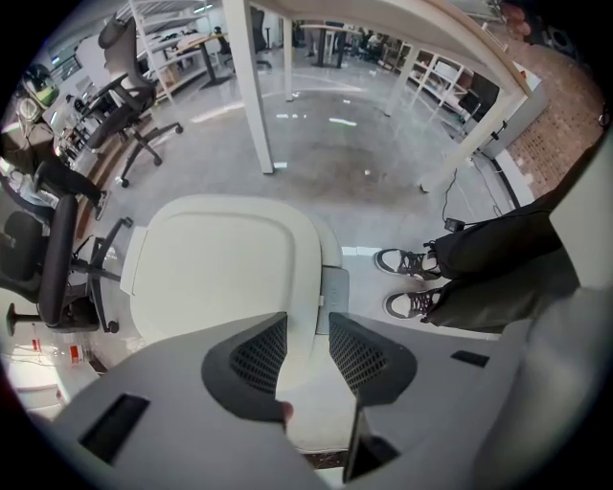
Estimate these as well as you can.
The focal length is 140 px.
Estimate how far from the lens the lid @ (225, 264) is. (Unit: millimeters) 127 mm
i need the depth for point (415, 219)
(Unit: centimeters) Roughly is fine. 65 cm
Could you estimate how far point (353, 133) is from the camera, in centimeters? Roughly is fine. 81 cm
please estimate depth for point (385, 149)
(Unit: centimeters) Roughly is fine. 79 cm
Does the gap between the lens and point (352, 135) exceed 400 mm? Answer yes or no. Yes
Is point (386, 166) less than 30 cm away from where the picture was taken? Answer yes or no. No
